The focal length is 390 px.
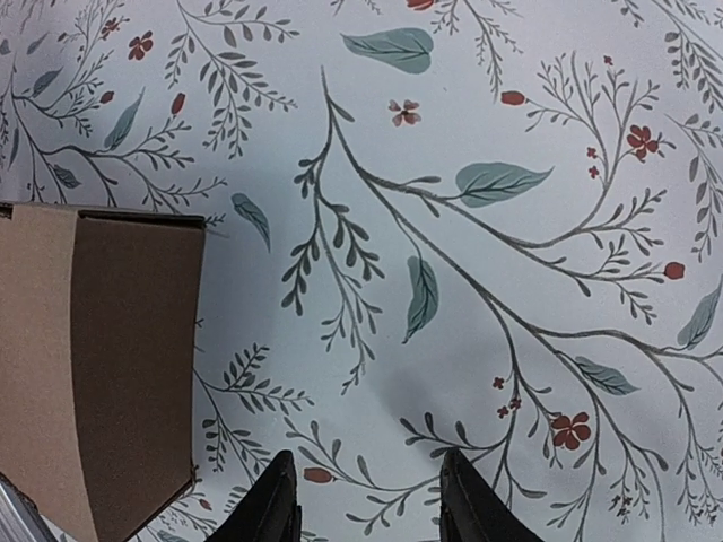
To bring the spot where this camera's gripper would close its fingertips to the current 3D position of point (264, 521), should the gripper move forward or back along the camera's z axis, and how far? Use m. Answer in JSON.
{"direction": "back", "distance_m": 0.032}

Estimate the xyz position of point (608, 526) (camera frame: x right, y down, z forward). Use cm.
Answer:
(10.0, 10.6, 11.1)

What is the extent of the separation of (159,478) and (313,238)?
10.8cm

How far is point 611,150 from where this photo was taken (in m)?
0.110

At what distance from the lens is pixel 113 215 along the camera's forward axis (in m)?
0.086

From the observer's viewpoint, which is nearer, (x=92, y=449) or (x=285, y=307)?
(x=92, y=449)

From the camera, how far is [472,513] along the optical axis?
0.204 feet

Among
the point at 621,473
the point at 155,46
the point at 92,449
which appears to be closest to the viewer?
the point at 92,449

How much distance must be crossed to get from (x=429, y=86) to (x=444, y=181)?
0.034 meters

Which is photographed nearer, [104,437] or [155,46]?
[104,437]

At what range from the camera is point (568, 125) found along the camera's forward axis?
112 millimetres

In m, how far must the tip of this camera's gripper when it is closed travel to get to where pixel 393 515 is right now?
0.053

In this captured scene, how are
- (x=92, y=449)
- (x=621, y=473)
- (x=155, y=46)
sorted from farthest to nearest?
(x=155, y=46) → (x=621, y=473) → (x=92, y=449)

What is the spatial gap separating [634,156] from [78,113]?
247 mm

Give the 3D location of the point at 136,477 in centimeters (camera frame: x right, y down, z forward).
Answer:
(-7.7, 7.1, 10.2)

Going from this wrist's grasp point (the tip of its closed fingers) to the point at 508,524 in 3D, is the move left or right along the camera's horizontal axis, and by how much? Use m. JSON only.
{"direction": "right", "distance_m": 0.025}

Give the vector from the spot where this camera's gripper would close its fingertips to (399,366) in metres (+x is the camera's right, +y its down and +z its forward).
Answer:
(0.011, -0.020, 0.031)

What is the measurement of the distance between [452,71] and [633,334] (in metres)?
0.111

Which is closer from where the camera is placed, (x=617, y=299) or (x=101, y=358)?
(x=101, y=358)

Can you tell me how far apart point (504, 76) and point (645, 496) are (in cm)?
17.2

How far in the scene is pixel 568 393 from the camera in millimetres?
114

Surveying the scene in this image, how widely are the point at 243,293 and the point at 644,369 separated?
148mm

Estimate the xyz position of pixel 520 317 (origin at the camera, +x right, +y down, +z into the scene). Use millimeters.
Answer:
(51, 16, 117)

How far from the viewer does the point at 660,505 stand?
0.107 meters

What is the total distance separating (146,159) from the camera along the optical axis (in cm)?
14.0

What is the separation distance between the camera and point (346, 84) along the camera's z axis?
0.410 ft

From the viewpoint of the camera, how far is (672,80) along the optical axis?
4.07 inches
